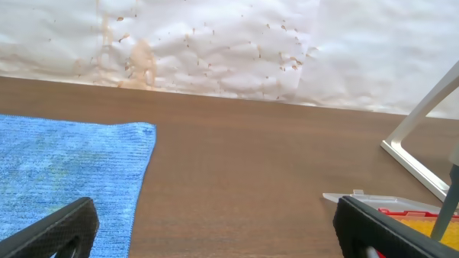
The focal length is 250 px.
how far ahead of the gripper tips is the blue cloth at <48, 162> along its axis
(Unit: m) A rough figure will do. About 0.20 m
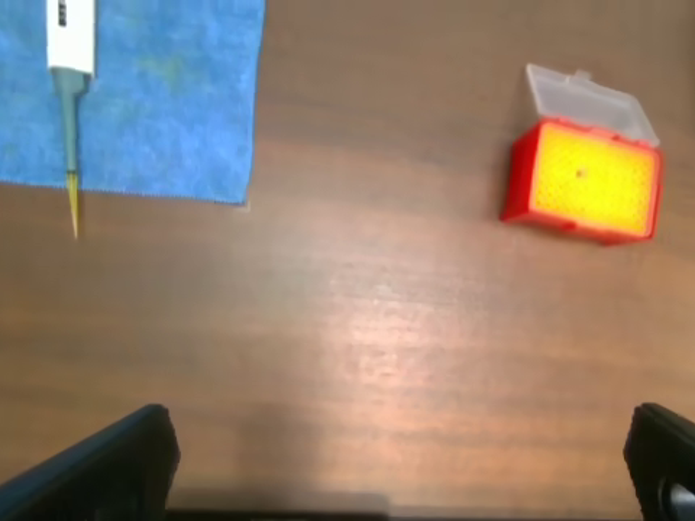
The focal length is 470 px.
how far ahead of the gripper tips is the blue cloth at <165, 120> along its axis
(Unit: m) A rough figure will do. About 0.32 m
